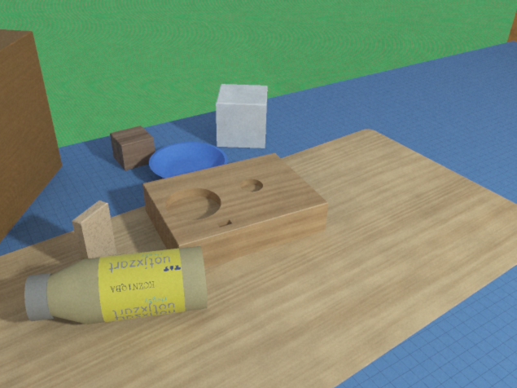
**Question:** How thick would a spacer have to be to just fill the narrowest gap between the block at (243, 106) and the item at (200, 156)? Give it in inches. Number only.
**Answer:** 0.9

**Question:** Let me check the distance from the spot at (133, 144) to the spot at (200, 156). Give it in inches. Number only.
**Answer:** 2.7

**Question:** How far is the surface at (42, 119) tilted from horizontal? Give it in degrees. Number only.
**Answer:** 90

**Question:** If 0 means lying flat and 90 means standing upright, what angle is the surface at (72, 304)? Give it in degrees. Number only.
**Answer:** 70

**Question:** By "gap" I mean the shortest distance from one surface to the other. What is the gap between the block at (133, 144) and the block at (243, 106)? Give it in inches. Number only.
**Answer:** 2.8

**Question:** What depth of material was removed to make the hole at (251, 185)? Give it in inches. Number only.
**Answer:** 0.2

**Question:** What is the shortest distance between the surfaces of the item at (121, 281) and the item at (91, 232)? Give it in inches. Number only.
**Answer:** 0.6

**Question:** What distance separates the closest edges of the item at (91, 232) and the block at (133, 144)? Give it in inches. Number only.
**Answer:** 5.1

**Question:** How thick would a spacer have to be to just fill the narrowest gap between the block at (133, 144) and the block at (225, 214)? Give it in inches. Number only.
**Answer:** 3.1

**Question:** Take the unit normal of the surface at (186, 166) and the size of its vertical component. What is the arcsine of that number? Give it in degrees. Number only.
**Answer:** 90

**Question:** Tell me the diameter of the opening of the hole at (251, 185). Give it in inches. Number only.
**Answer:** 0.8

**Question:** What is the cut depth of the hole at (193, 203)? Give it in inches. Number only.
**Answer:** 0.3

